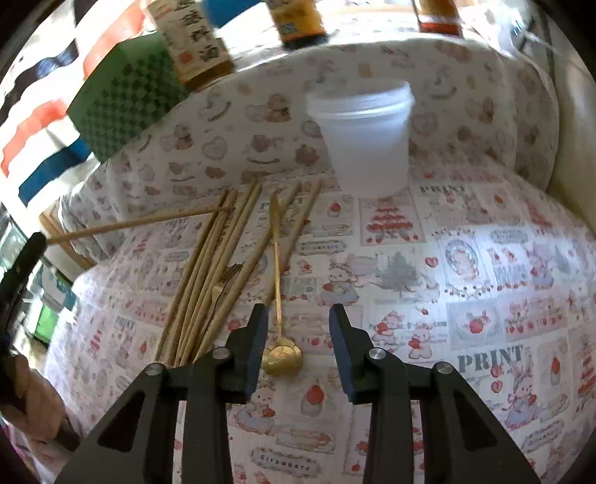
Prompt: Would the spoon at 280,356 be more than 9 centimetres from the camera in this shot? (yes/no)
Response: Yes

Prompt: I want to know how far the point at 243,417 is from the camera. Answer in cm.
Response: 11.8

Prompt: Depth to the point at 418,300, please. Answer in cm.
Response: 13.6

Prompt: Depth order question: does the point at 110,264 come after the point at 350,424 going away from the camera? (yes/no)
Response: Yes

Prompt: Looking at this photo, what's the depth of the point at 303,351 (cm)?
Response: 13.9

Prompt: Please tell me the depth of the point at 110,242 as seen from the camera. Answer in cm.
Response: 43.9

